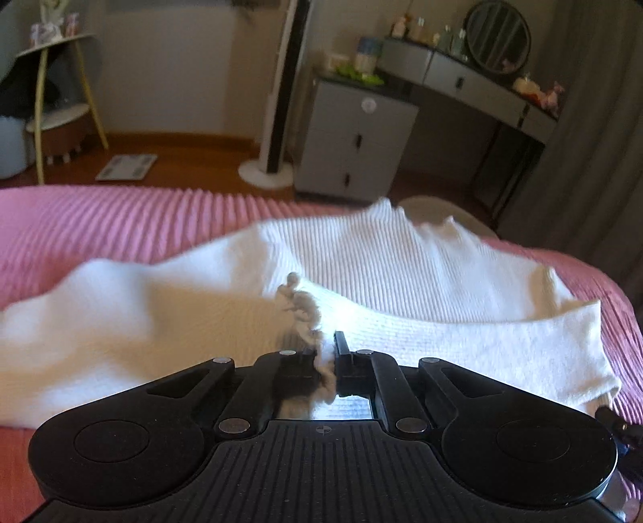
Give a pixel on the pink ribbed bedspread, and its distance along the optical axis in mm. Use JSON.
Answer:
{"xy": [120, 217], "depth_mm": 232}

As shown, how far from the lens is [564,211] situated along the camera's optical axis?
1.015 m

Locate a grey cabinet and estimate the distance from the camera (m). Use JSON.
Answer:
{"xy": [353, 133], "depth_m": 1.041}

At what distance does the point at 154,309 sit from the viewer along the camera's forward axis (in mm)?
162

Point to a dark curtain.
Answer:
[595,120]

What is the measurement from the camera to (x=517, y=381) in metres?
0.196

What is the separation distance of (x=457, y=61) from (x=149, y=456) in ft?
4.142

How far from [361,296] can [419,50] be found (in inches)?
42.40

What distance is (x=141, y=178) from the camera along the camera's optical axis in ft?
3.626

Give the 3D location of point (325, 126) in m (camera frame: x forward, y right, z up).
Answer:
(1.017, 0.004, 0.513)

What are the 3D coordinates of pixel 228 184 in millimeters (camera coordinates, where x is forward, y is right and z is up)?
(1222, -417, 360)

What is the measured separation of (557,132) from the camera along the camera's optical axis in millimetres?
994

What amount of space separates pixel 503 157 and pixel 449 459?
5.914 feet

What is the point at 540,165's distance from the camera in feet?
3.713

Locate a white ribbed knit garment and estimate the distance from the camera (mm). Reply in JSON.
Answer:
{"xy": [402, 274], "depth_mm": 248}

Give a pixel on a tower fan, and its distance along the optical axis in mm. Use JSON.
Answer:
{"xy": [281, 92], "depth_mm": 1057}

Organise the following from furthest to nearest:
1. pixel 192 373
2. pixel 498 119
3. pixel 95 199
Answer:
pixel 498 119
pixel 95 199
pixel 192 373

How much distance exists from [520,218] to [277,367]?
1.604 metres

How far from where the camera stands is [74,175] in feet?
3.388

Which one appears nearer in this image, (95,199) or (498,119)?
(95,199)

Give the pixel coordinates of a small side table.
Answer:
(38, 114)

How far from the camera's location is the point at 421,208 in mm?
1424

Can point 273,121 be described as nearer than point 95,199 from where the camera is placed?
No
